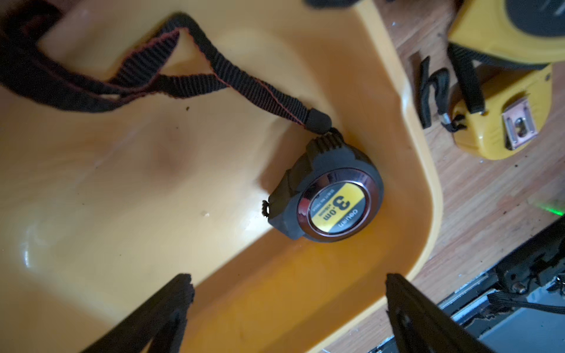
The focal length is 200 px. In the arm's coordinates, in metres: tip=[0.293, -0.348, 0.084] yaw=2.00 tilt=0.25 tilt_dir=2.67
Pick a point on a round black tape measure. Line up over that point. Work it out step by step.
Round black tape measure: at (324, 202)
Spot straight below the gripper: (268, 214)
Offset right in the image: about 0.028 m
Offset up in the image: about 0.026 m
Image right, in the arm's axes = (cos(yaw), sin(yaw)) = (cos(2.00), sin(2.00)) = (-0.416, 0.909)
Image up, in the arm's axes = (-sin(yaw), cos(yaw)) = (-0.909, -0.416)
Move = offset right * image right + offset up * image up = 0.028 * (-0.416, 0.909) + 0.026 * (-0.909, -0.416) = (-0.035, 0.015) m
Target = tip + move = (0.293, -0.348) + (-0.035, 0.015) = (0.258, -0.333) m
Length of the move = sqrt((-0.035)^2 + 0.015^2) = 0.038 m
Lined up before the move (within 0.02 m)? 0.038 >= 0.02, so no
